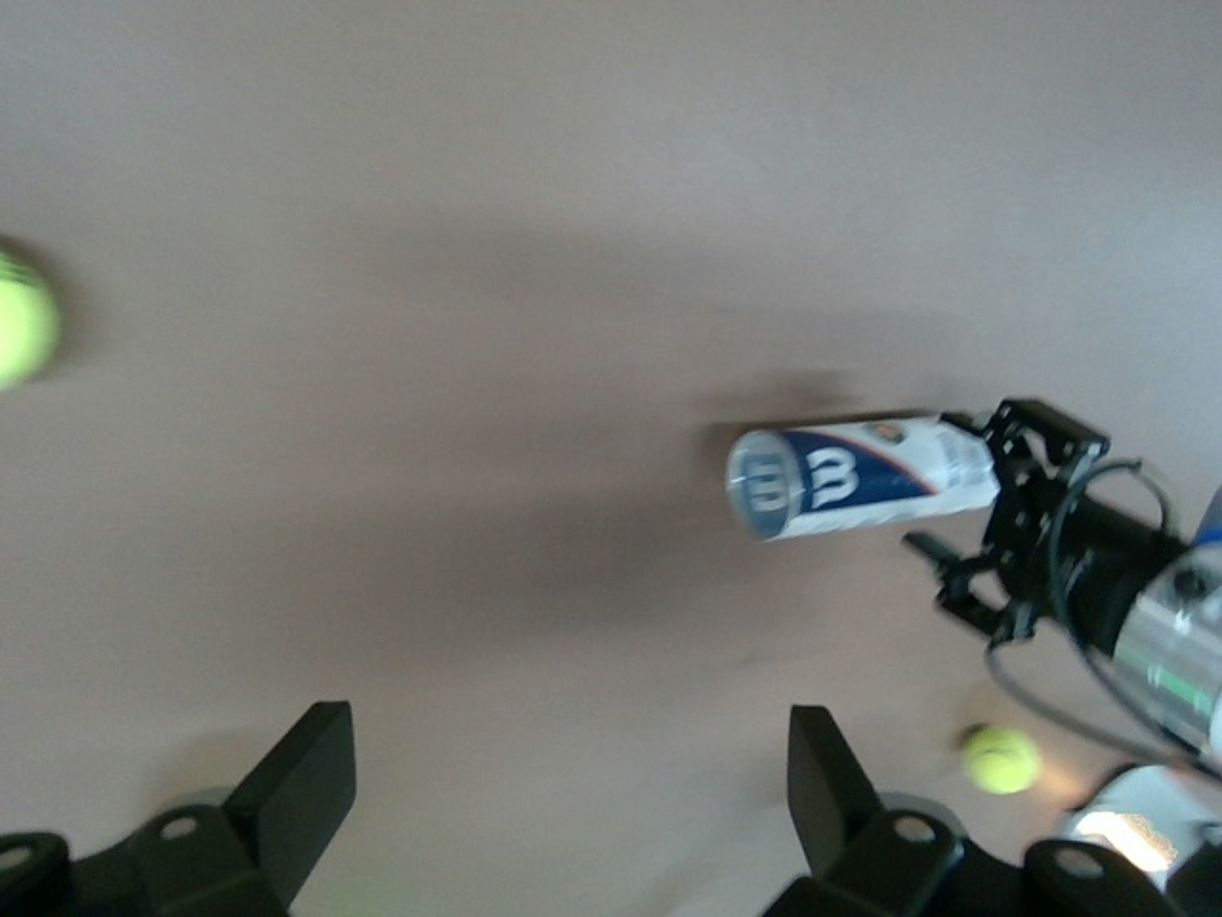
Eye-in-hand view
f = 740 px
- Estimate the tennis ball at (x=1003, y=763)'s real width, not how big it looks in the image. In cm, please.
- 7.8 cm
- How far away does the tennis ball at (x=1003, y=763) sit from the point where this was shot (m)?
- 0.768 m
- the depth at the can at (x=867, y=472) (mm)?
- 464 mm
